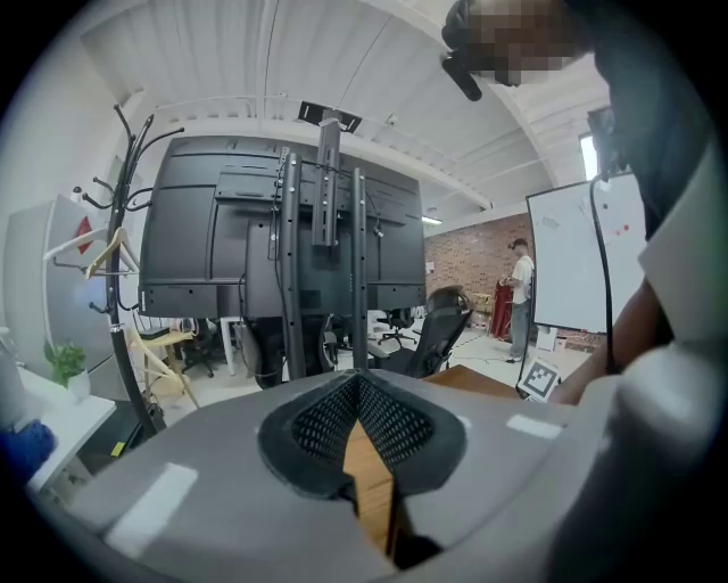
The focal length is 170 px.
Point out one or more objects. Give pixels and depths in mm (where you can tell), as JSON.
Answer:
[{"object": "dark equipment rack", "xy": [288, 226], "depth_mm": 411}, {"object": "person", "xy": [522, 284]}]

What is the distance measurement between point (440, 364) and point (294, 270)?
3.356 feet

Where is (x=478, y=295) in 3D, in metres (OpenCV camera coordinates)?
(2.790, 0.136, 3.637)

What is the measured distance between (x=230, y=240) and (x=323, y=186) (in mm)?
342

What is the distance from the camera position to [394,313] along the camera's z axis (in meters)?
2.85

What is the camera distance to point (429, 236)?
459.9 centimetres

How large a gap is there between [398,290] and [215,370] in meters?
2.43

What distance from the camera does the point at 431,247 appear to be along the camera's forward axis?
4699 mm

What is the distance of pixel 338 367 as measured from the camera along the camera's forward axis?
2183mm

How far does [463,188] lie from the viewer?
2.71 meters

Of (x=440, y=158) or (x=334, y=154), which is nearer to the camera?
(x=334, y=154)

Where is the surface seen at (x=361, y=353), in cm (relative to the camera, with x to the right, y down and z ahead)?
(-0.2, 20.3, 52.4)

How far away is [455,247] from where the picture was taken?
406.5cm

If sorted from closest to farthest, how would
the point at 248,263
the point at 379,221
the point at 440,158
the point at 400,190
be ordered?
the point at 248,263, the point at 379,221, the point at 400,190, the point at 440,158

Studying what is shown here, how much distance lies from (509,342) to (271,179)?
4.09 meters

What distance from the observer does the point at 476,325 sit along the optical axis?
3689 millimetres

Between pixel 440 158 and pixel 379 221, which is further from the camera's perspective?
pixel 440 158

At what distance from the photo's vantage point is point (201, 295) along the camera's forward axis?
395mm
